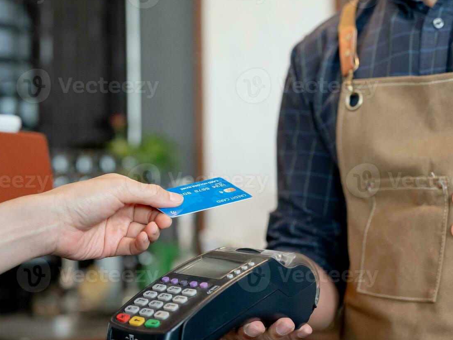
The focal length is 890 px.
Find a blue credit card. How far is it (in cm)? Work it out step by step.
Position in the image: (205, 196)
Edges: (159, 209), (250, 195)
Apparent size = √((250 - 159)² + (209 - 195)²) = 92 px
Physical size ≈ 7.4 cm
Depth = focal length · physical size / apparent size = 890 · 7.4 / 92 = 71.6 cm
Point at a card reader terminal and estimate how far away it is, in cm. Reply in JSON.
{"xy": [209, 307], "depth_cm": 63.3}
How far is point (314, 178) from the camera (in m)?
0.876
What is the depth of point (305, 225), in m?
0.865
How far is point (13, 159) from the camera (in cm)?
76.3
